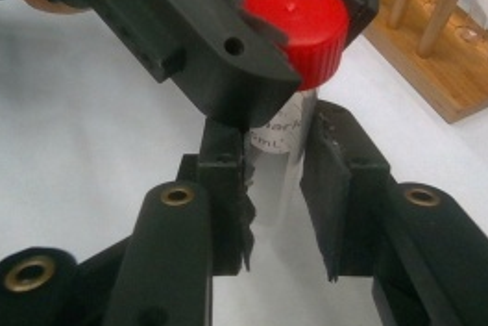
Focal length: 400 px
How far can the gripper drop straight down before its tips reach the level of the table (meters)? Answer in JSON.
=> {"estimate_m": 0.10}
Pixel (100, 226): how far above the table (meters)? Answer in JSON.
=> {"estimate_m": 0.00}
